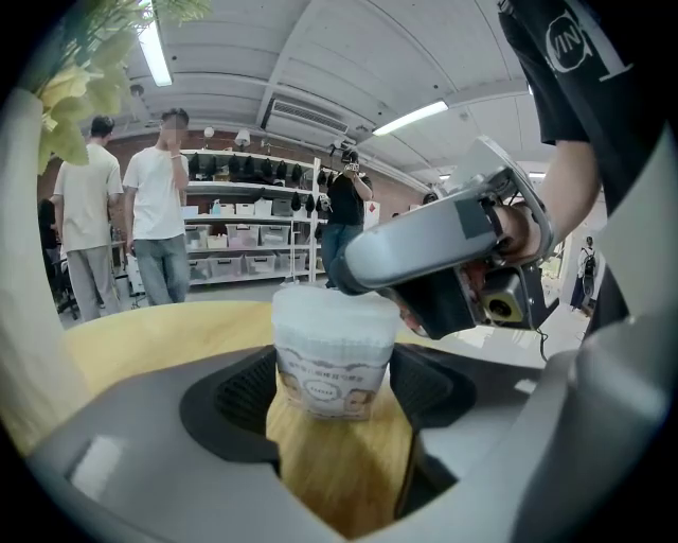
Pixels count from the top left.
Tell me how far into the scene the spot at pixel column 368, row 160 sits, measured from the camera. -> 11 ft
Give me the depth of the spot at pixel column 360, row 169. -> 12 ft
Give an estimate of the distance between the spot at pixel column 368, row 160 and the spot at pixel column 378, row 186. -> 3 ft
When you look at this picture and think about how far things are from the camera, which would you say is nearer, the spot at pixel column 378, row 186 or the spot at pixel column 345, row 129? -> the spot at pixel column 345, row 129
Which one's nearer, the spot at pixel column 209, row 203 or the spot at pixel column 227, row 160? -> the spot at pixel column 227, row 160
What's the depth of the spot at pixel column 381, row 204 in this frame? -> 13 ft
